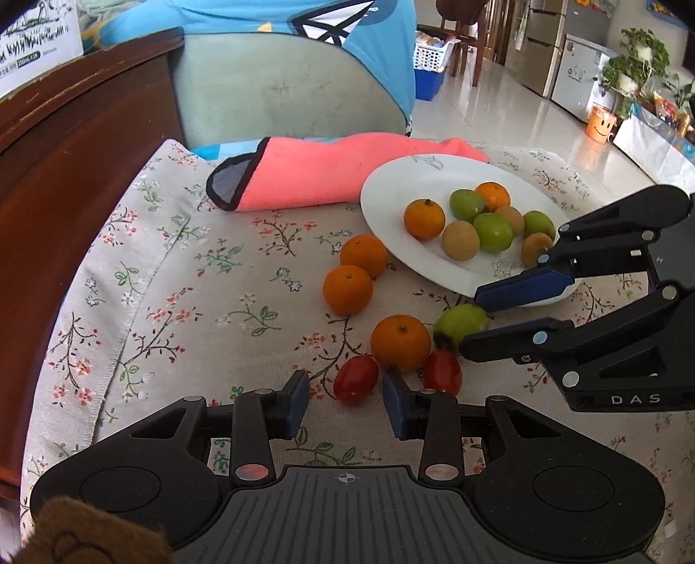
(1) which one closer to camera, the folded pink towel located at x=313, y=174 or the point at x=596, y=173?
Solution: folded pink towel located at x=313, y=174
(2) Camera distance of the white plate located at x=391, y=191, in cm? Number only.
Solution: 27.3
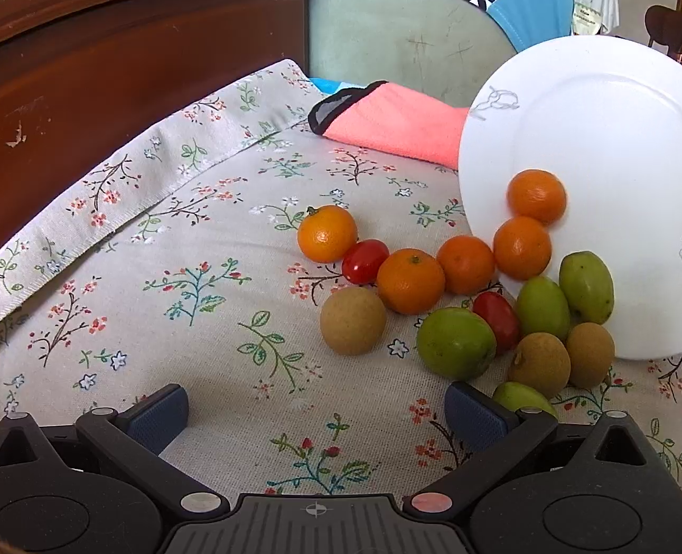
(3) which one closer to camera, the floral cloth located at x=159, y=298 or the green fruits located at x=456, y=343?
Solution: green fruits
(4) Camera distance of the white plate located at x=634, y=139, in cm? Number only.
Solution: 16.5
